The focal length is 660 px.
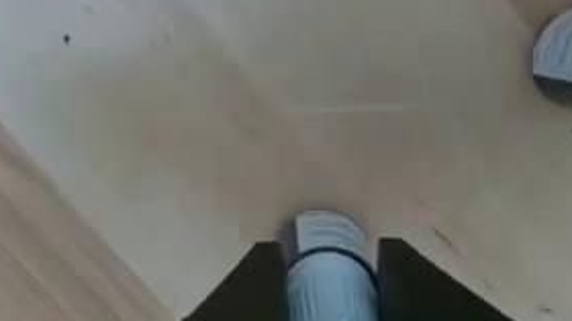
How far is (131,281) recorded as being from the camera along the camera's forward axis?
0.133 meters

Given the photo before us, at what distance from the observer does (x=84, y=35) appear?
123 mm

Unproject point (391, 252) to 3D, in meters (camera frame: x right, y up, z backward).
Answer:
(0.016, -0.014, -0.101)

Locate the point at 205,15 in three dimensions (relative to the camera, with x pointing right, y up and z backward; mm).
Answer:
(-15, 27, -122)

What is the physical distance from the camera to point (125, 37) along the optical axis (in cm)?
12.3

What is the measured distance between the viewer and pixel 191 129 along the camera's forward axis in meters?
0.127

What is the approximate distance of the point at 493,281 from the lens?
0.134 meters

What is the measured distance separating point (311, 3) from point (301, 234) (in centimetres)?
4.2

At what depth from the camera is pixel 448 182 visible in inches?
5.09

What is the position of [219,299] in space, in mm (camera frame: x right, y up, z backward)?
(-8, -17, -83)

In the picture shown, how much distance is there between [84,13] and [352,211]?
0.207 ft

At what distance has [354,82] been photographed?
0.125 m

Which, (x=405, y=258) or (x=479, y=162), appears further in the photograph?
(x=479, y=162)

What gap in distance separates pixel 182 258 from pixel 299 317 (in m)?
0.046

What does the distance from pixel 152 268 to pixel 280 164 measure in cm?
3.4

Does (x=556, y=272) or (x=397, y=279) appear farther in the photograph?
(x=556, y=272)

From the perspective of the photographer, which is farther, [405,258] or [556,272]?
[556,272]

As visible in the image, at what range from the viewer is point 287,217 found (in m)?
0.131

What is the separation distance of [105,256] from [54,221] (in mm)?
12

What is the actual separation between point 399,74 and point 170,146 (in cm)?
4.6

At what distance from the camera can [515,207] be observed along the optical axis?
0.130 m
